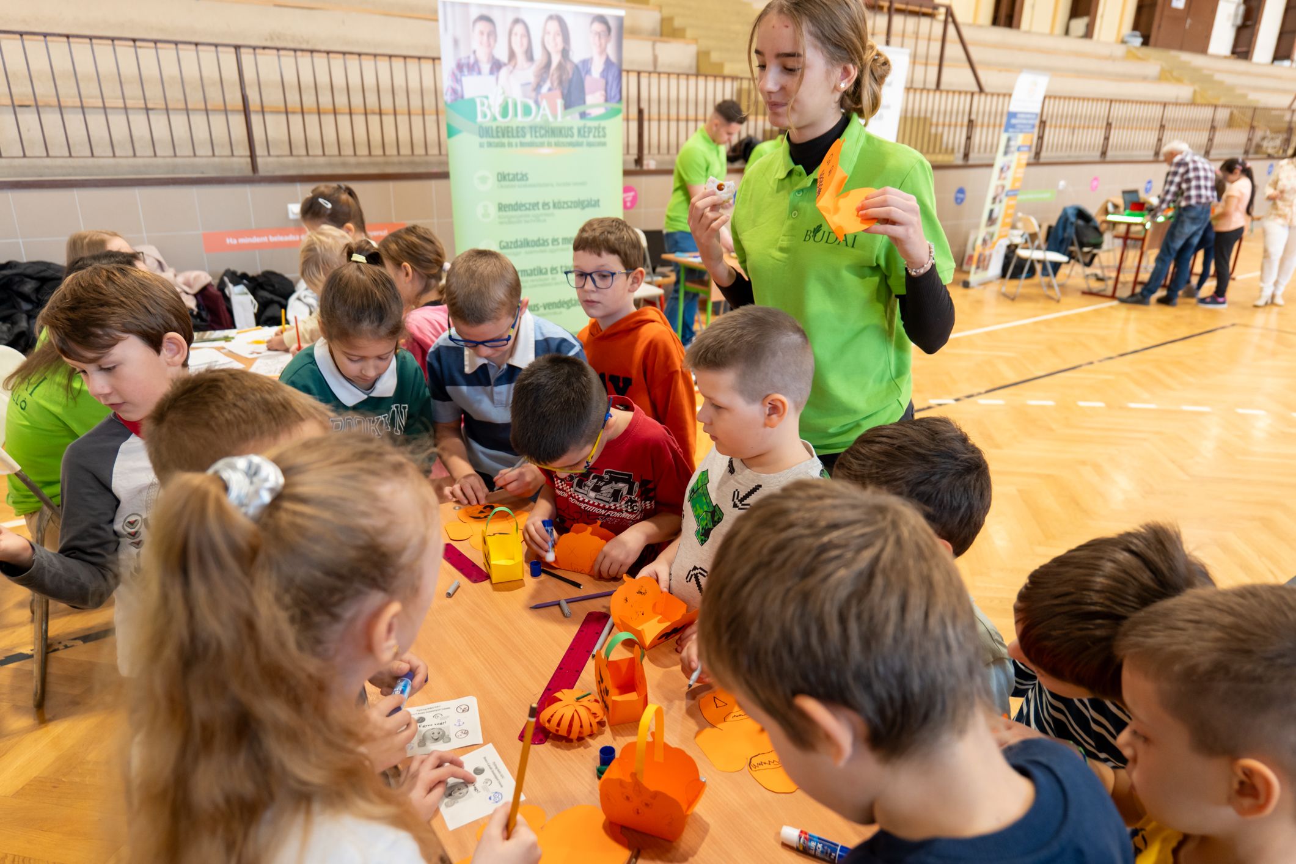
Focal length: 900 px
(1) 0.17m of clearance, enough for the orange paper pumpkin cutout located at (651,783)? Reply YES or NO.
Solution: YES
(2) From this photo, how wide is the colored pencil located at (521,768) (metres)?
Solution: roughly 0.008m
